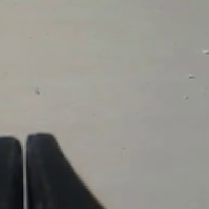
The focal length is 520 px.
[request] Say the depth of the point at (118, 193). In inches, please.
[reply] Close to 13.6 in.
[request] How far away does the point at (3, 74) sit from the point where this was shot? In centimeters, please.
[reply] It's 43.0 cm away.
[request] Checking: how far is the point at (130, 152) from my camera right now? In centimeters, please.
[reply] It's 37.5 cm away.
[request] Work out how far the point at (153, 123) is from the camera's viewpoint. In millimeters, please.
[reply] About 400 mm from the camera.
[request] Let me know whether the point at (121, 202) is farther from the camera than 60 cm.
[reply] no
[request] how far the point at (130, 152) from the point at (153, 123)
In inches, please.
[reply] Around 1.4 in, point to point.
